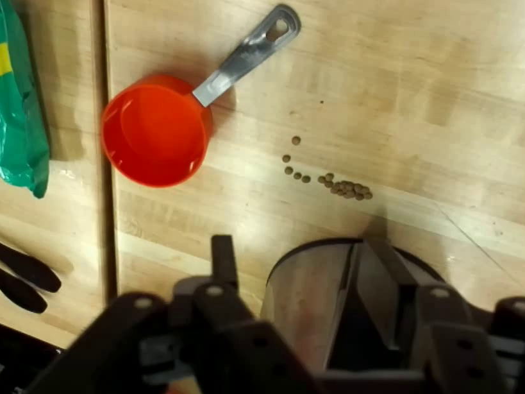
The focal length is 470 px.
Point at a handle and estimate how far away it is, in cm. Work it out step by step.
Pixel: (266, 40)
Endpoints: (202, 105), (295, 12)
Apparent span = √((295 − 202)² + (105 − 12)²) = 132 px
Physical span ≈ 7.6 cm
Distance = focal length × physical span ÷ apparent span = 470 × 7.6 ÷ 132 = 27.1 cm
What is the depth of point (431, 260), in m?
0.354
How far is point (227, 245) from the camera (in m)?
0.159
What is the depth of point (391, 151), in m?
0.308
